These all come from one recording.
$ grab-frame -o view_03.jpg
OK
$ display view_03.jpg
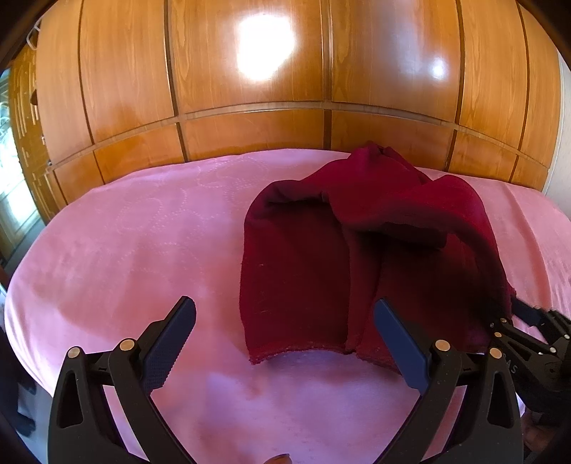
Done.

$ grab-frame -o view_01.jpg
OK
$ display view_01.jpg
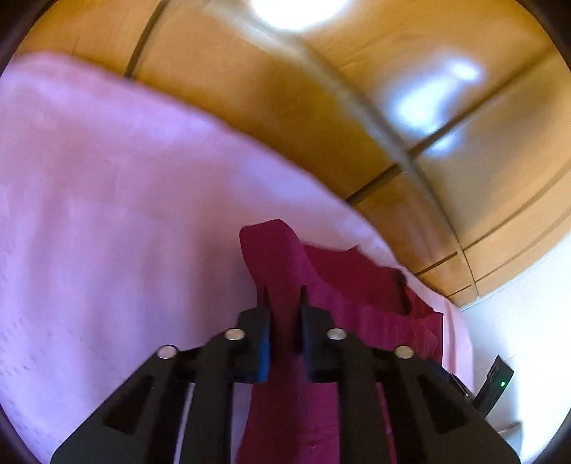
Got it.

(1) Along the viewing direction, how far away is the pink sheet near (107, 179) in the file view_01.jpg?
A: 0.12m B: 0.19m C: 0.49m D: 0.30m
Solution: A
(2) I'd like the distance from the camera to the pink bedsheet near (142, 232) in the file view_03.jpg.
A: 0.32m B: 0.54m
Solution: A
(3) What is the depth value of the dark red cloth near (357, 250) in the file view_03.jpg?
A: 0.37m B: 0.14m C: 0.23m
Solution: C
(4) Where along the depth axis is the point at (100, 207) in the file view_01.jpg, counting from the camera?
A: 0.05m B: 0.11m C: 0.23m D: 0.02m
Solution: B
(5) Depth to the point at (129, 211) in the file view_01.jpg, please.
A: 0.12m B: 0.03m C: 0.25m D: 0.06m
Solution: A
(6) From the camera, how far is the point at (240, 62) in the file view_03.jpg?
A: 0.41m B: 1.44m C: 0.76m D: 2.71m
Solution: A
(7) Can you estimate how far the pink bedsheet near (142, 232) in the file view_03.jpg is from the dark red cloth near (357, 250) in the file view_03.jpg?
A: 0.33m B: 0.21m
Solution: A
